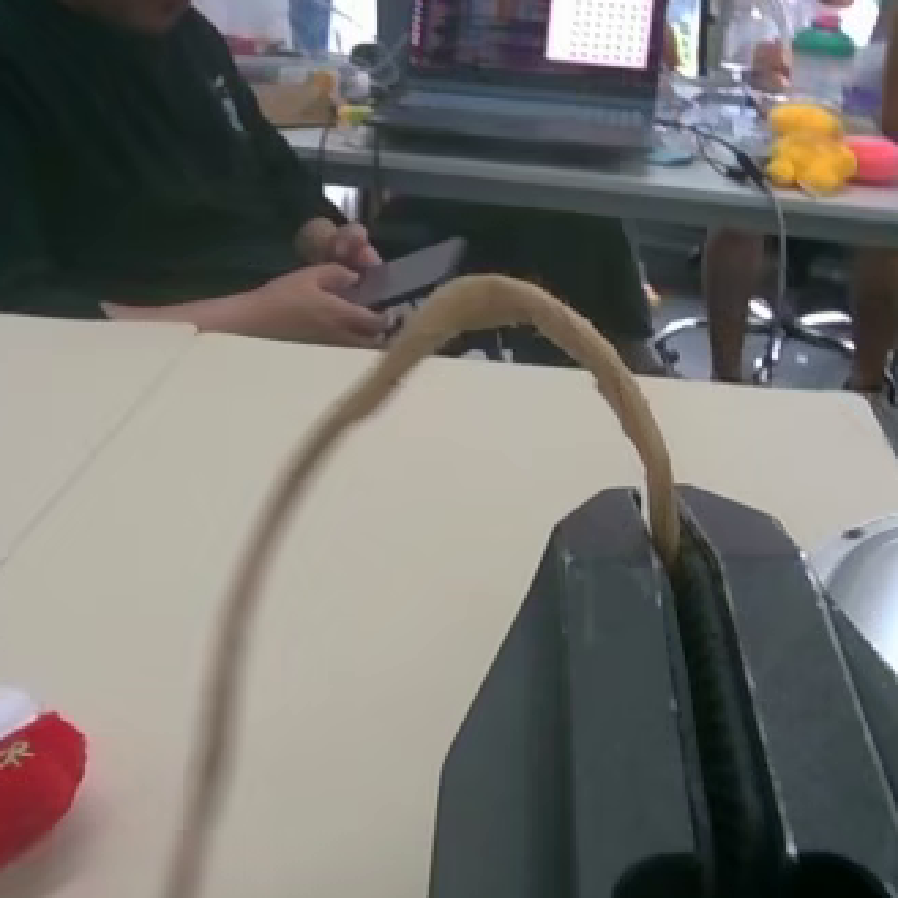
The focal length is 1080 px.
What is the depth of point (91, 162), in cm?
88.9
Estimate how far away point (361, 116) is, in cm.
128.6
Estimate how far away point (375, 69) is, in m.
1.375
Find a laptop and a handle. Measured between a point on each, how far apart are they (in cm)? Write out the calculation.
Laptop: at (536, 15), depth ~ 127.2 cm
Handle: at (473, 301), depth ~ 9.9 cm
Gap across the image ~ 49.7 cm
Depth gap = 127.2 - 9.9 = 117.3 cm
Distance = sqrt(gap across the image**2 + depth gap**2) = sqrt(49.7**2 + 117.3**2) = 127.4 cm
